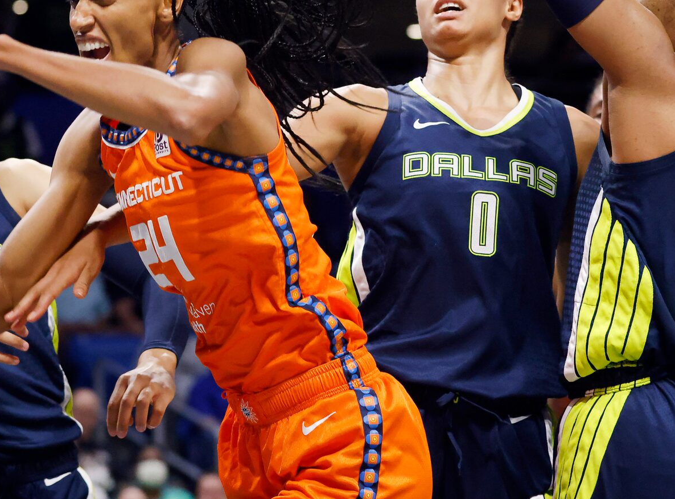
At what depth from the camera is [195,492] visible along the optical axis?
32.8 ft

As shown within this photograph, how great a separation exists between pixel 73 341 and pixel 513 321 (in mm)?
8173

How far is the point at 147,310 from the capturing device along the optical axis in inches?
150

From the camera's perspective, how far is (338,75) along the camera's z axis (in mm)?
3852

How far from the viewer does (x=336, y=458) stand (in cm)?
318

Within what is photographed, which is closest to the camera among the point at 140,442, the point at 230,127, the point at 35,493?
the point at 230,127

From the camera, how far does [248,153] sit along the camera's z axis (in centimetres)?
322

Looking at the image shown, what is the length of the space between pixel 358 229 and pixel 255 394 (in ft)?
2.71

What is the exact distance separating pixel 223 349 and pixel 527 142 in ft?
3.63

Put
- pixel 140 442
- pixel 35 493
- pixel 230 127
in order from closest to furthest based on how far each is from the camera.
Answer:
1. pixel 230 127
2. pixel 35 493
3. pixel 140 442

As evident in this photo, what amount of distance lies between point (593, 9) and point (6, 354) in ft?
4.83

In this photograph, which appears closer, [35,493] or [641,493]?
[641,493]

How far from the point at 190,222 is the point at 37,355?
812mm

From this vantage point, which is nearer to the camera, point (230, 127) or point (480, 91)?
point (230, 127)

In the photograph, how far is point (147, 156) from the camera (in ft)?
10.7

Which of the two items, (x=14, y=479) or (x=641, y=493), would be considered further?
(x=14, y=479)

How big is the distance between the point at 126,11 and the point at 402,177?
94 centimetres

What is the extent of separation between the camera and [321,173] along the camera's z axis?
159 inches

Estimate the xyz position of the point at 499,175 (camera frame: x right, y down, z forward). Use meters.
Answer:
(0.39, -0.18, 3.92)

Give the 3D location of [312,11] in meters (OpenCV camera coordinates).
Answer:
(-0.06, -0.54, 3.62)

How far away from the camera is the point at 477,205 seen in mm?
3874

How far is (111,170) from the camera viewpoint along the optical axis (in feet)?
11.1

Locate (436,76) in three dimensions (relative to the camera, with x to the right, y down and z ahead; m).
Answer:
(0.26, -0.45, 4.19)
